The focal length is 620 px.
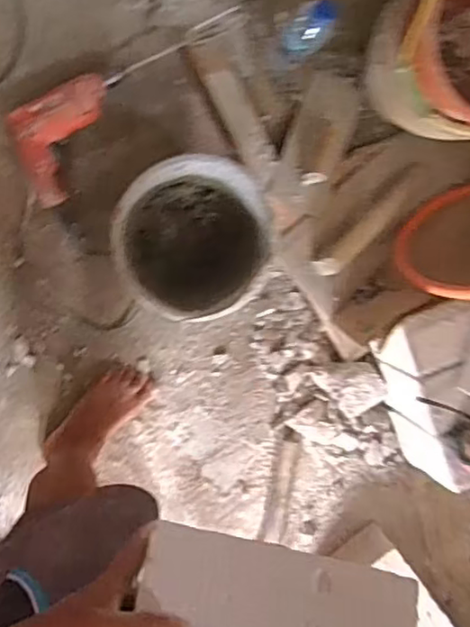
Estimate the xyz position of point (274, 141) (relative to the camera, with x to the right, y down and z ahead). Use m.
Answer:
(0.070, -0.312, 1.111)

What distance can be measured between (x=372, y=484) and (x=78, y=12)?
104.4cm

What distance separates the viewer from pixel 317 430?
122.4 cm

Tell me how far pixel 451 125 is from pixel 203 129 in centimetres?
43.0

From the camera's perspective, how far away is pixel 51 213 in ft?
3.469

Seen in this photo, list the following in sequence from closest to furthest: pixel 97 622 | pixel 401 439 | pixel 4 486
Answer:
pixel 97 622
pixel 4 486
pixel 401 439

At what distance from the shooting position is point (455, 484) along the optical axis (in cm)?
108.7

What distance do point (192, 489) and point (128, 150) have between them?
644 millimetres

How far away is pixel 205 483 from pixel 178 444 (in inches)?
3.74

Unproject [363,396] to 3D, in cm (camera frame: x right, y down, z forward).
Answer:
(23.8, 15.3, 119.8)

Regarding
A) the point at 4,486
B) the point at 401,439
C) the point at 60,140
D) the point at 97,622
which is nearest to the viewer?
the point at 97,622

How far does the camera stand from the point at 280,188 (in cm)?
111.5

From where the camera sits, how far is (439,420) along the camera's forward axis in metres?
1.060

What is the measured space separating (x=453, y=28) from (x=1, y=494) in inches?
44.31

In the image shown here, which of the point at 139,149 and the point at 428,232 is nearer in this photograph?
the point at 139,149

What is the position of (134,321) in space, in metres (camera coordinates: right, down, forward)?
(-0.186, 0.013, 1.137)

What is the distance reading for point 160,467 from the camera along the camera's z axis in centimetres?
117.1

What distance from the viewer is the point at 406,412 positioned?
47.08 inches

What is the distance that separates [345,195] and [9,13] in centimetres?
67.1

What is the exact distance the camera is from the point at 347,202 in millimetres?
1129

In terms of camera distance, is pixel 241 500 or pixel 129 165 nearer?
pixel 129 165

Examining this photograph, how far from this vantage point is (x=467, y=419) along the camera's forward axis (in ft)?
3.438

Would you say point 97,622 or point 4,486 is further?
point 4,486
